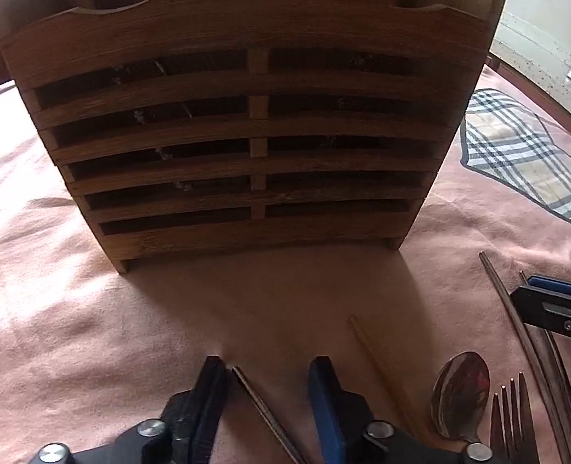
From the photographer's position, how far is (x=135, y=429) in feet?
0.235

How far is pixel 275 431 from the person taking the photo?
0.342ft

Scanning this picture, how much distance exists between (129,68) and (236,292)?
97 millimetres

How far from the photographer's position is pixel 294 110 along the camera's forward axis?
0.334 ft

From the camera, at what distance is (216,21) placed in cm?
7.4

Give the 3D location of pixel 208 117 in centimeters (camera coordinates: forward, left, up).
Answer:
(9.8, 2.3, 3.5)

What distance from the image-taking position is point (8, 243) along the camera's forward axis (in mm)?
147

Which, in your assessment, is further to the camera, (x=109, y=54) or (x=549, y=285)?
(x=549, y=285)

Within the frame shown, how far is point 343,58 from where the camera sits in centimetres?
8.8

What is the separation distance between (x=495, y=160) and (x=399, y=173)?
0.540ft

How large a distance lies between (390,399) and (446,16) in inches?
5.27

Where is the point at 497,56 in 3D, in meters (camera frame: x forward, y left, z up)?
(0.402, -0.332, 0.288)

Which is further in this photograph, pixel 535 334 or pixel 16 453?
pixel 535 334

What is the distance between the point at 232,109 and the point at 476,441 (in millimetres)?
151

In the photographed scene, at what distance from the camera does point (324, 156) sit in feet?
0.383

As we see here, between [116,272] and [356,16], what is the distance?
0.460 feet

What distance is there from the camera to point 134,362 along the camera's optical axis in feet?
0.380

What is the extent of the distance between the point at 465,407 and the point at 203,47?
0.490ft

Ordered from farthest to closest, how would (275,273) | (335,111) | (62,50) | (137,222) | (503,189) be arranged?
(503,189), (275,273), (137,222), (335,111), (62,50)

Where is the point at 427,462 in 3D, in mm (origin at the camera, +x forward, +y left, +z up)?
(64, -37, -55)

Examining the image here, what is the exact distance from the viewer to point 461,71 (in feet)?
0.304

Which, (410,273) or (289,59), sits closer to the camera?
(289,59)

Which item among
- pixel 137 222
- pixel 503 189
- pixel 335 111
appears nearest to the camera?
pixel 335 111
